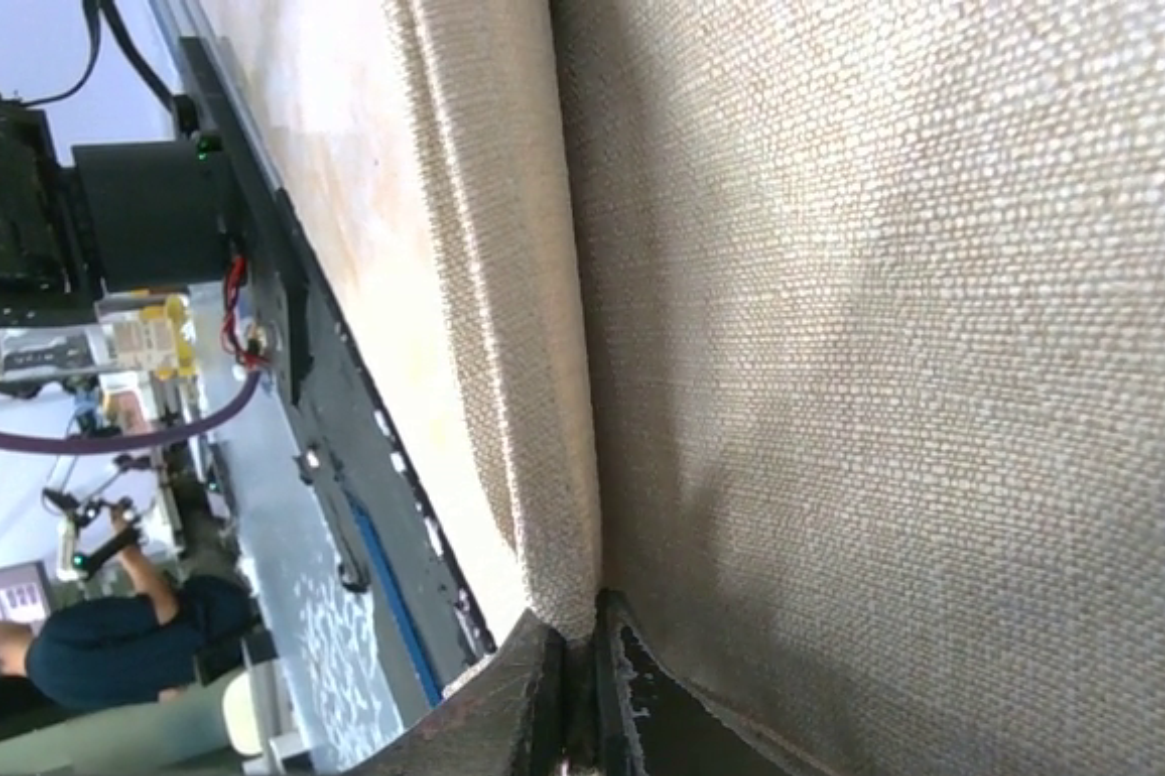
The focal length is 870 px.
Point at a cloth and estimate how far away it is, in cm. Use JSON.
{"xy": [105, 660], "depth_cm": 259.2}
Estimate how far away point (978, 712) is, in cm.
9.4
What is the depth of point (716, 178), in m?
0.110
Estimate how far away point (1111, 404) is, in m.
0.072
